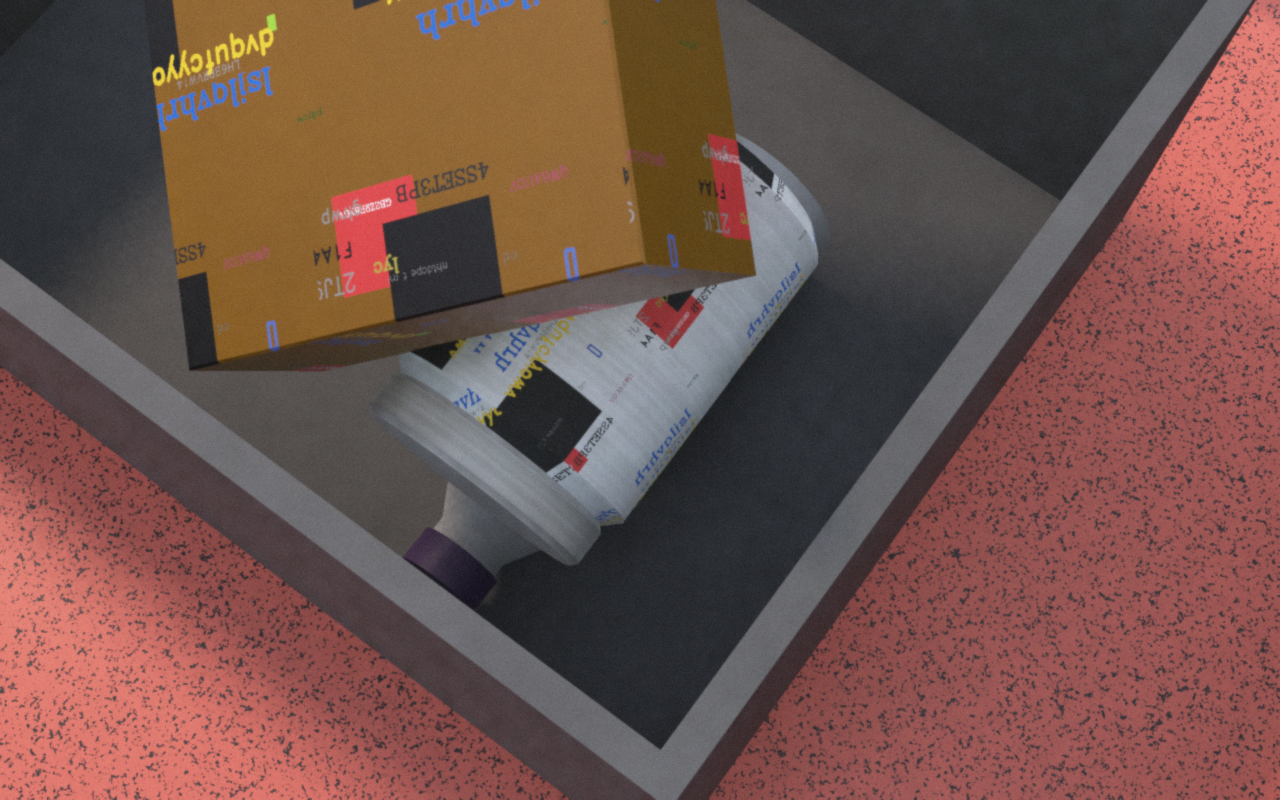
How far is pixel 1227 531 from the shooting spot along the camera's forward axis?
64.5 centimetres

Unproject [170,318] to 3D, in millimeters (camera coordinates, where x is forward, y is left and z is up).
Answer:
(667, 174, 30)

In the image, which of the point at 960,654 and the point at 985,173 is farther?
the point at 985,173

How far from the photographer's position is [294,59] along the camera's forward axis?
0.47m

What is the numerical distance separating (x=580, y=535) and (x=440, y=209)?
118mm

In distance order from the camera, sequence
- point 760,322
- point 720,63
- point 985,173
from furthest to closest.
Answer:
point 985,173
point 760,322
point 720,63

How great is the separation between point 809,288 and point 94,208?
0.27m

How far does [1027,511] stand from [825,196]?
0.14 metres

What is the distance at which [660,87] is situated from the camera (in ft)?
1.42

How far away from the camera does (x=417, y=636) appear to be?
0.49 metres

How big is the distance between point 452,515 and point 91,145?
0.22 meters

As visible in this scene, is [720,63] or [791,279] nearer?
[720,63]

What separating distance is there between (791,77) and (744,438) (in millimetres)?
150

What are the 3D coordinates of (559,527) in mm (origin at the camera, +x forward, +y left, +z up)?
(509, 23, -36)

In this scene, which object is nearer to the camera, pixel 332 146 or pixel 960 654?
pixel 332 146

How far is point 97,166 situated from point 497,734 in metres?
0.28

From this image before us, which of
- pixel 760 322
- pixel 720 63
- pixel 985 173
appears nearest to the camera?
pixel 720 63

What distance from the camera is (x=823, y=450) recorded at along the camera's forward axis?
65.1 centimetres

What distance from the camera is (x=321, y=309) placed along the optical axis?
46.5 centimetres

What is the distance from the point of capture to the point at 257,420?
2.145 feet

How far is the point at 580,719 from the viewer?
45.2cm

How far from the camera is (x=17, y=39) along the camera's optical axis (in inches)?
27.77

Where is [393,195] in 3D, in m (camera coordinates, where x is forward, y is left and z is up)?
(0.452, 0.062, 0.051)
